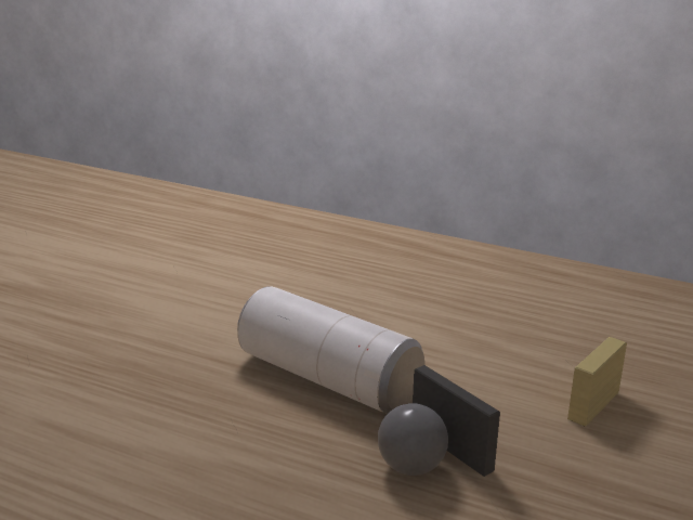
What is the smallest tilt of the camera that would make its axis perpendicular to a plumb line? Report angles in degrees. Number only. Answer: 24
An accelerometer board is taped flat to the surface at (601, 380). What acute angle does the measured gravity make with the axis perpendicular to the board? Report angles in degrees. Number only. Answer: 90
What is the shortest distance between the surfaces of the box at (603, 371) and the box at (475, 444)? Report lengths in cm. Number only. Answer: 8.0
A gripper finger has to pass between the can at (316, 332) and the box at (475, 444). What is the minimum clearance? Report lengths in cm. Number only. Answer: 1.3
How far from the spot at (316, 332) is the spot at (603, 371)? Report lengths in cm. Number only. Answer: 19.3
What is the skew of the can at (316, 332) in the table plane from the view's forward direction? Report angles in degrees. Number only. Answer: 53
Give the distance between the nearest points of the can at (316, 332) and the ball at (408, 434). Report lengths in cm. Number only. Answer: 2.4
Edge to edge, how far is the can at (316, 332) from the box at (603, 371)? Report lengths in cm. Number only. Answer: 9.9
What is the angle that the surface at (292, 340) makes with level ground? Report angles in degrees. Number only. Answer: 65
